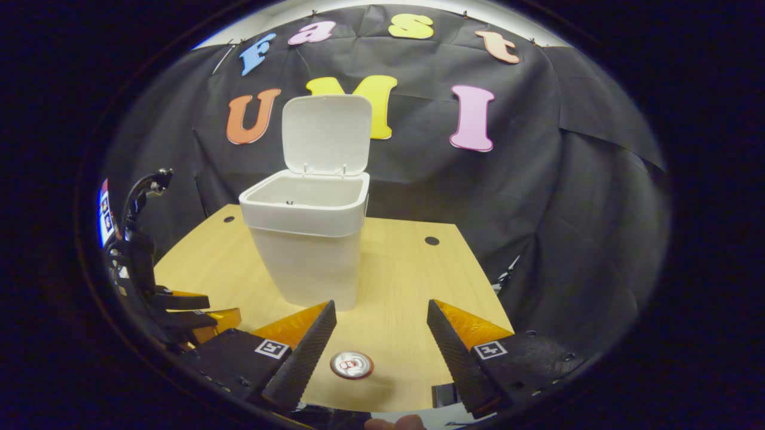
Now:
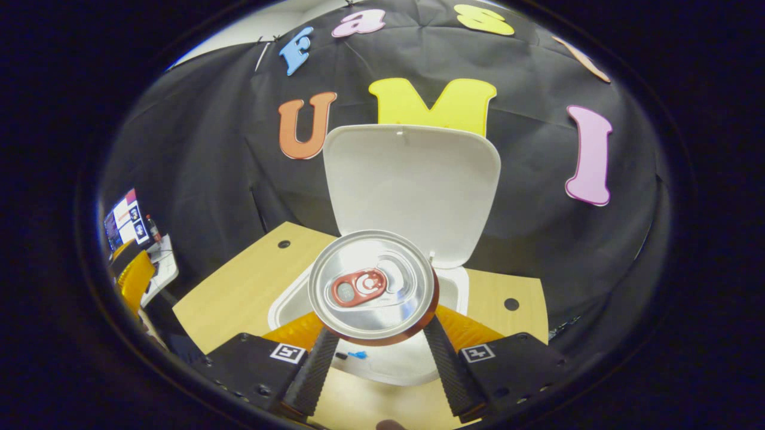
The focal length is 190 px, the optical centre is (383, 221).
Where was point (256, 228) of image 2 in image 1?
[199, 214]
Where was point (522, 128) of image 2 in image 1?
[414, 105]
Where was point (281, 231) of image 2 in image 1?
[225, 210]
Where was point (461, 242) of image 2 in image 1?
[360, 153]
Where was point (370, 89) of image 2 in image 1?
[307, 86]
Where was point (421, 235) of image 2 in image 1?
[336, 153]
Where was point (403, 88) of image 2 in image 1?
[331, 84]
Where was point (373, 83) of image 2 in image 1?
[310, 81]
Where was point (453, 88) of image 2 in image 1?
[367, 82]
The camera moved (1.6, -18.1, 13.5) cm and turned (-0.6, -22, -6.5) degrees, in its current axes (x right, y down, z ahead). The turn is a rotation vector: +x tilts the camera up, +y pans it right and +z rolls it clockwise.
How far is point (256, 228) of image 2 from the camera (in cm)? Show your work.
In image 1: (199, 214)
Lens distortion: too large to triangulate
Estimated depth: about 91.7 cm
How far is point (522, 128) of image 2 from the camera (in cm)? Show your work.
In image 1: (414, 105)
Lens distortion: too large to triangulate
Estimated depth: about 31.4 cm
